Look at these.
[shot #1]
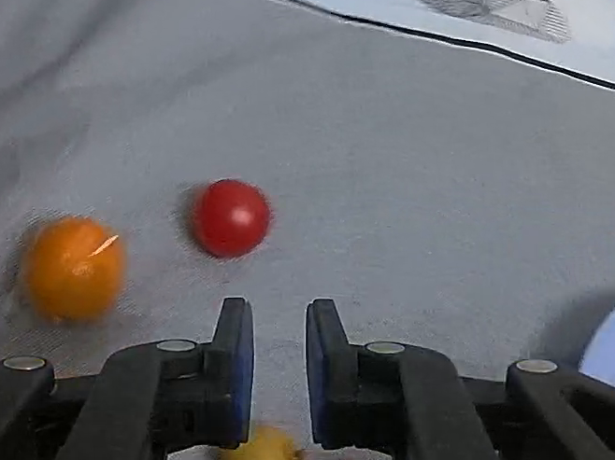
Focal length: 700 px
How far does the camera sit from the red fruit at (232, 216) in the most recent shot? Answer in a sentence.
The camera sees the red fruit at (232, 216) in the most recent shot at a depth of 0.279 m.
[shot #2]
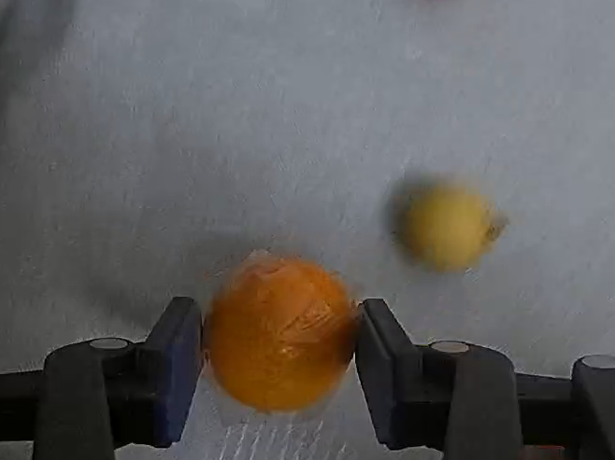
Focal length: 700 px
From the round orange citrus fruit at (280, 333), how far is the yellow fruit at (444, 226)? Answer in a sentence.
In the real scene, the round orange citrus fruit at (280, 333) and the yellow fruit at (444, 226) are separated by 0.078 m, point to point.
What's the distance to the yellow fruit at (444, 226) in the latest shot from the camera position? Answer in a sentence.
The yellow fruit at (444, 226) in the latest shot has a depth from the camera of 0.200 m.
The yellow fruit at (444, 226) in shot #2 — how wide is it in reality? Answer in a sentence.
The estimated width of the yellow fruit at (444, 226) in shot #2 is 0.028 m.
